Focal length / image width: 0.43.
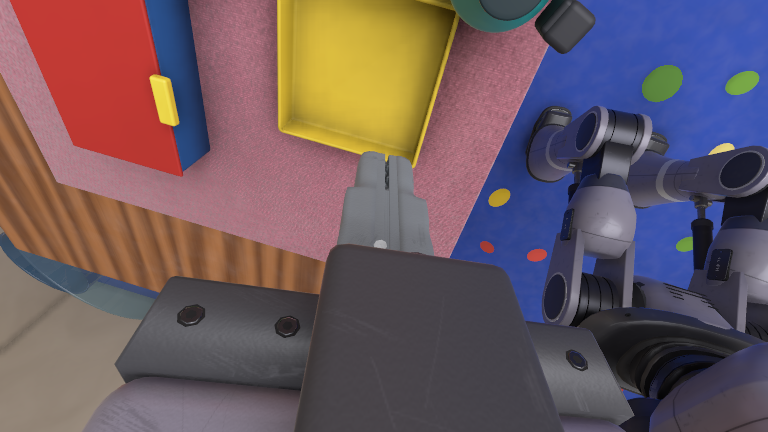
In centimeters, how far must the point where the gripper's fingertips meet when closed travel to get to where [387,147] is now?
25.2

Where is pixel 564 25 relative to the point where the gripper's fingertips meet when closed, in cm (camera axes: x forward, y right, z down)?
(5.4, 11.2, -10.0)

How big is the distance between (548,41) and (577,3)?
2.3cm

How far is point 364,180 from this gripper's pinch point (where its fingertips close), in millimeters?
29

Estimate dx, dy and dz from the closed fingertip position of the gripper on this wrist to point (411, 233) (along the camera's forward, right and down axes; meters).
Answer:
(-0.048, 0.010, 0.022)

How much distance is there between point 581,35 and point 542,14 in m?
0.043

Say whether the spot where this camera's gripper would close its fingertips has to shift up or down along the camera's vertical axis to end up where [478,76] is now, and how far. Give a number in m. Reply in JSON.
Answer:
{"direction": "up", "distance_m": 0.120}

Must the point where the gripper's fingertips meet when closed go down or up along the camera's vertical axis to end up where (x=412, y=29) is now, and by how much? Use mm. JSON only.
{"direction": "up", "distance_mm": 159}

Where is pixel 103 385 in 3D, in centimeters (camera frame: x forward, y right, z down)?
(192.8, -157.1, 94.9)

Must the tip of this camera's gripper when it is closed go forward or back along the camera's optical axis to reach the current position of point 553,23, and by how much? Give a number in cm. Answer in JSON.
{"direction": "forward", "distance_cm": 5.6}

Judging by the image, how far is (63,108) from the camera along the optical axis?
39.3cm

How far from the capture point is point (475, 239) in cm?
146.7

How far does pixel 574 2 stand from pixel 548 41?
2.3 cm

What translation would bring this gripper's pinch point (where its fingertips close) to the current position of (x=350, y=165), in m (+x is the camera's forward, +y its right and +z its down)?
(0.275, -0.041, -0.047)

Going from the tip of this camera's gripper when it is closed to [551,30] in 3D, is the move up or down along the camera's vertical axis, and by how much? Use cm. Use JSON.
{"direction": "up", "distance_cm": 9.9}

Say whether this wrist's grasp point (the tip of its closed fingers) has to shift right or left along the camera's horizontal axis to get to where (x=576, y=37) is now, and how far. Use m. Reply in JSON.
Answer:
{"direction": "right", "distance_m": 0.121}

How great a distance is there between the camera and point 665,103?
1010 mm

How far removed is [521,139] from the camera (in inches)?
45.79

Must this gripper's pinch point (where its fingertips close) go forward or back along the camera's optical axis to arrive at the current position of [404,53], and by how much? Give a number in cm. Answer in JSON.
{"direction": "forward", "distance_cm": 18.1}

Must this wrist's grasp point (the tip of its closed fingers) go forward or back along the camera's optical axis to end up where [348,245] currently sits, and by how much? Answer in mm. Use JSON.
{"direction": "back", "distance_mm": 101}
